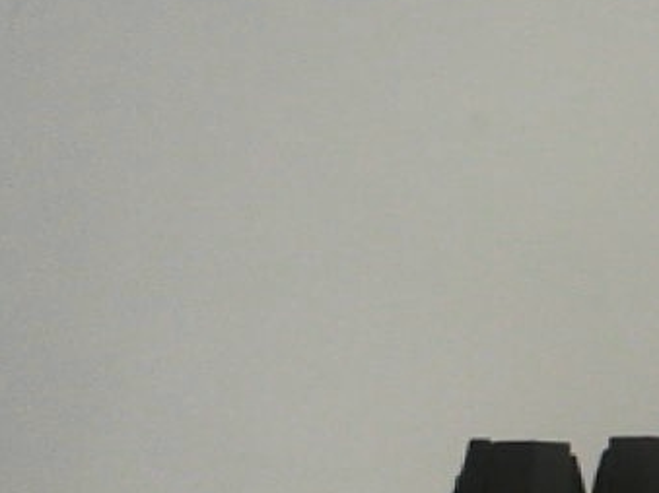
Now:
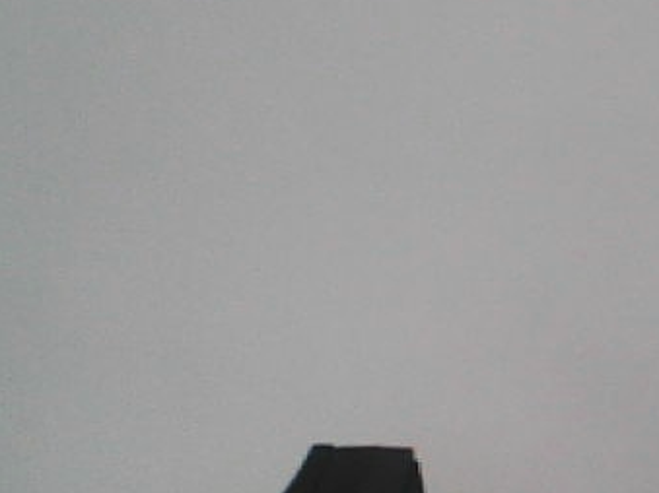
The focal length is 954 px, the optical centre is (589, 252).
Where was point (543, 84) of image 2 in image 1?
[540, 227]
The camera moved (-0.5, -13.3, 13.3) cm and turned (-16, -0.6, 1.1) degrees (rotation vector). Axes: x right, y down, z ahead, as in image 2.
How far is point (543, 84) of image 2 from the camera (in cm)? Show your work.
Same point in image 1: (540, 227)
Lens distortion: small
Without the rotation = (540, 227) rotated by (16, 0.6, -1.1) degrees = (545, -48)
Shift in y = -48 − 84 = -132 px
Pixels from centre = -48 − 252 = -300 px
Depth = (focal length × move down − pixels from centre × move ahead) ÷ shift = (954 × (-13.3) − (-300) × 13.3) ÷ (-132) = (-12688.2 − (-3990)) ÷ (-132) = -8698.2 ÷ (-132) = 65.9 cm
